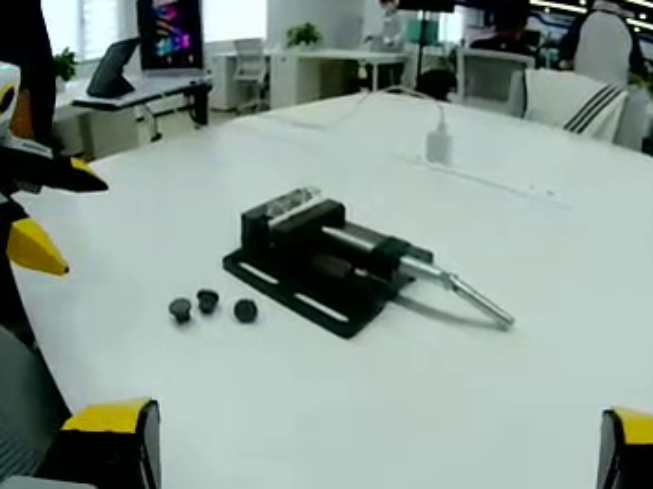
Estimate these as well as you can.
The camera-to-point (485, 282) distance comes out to 0.321 metres.
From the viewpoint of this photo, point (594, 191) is 0.507 metres away.
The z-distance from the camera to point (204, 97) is 1.001 metres.
